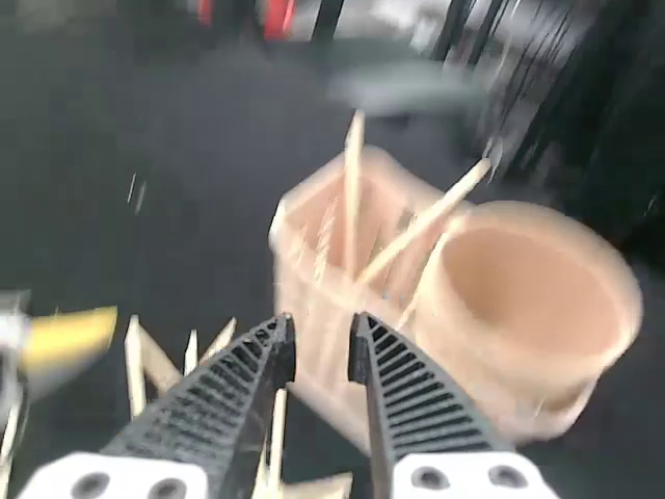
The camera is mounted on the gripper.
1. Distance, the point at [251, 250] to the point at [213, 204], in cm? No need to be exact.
Just about 5 centimeters.
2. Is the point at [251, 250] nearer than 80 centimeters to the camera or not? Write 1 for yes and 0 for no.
1
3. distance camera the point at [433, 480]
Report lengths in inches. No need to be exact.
Approximately 3 inches.
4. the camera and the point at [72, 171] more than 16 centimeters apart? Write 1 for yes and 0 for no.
1
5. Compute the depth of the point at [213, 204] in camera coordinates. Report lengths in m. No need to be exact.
Looks like 0.37 meters.
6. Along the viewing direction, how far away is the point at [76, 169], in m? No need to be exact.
Looks like 0.37 meters.
